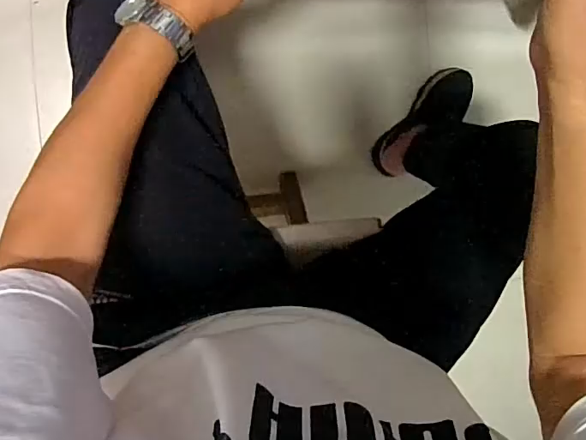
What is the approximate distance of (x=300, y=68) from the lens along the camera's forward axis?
1.01 m

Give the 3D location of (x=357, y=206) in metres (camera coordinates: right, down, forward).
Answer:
(0.121, -0.025, 0.981)

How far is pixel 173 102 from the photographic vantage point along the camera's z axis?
1.485 ft

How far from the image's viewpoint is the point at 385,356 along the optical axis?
39.7cm

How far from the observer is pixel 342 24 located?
1.00m

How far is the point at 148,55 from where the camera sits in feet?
1.24

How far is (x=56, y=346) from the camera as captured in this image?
0.28 m

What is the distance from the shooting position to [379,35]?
100.8 centimetres

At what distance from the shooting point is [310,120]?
1027 millimetres

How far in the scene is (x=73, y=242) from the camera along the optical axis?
343 mm
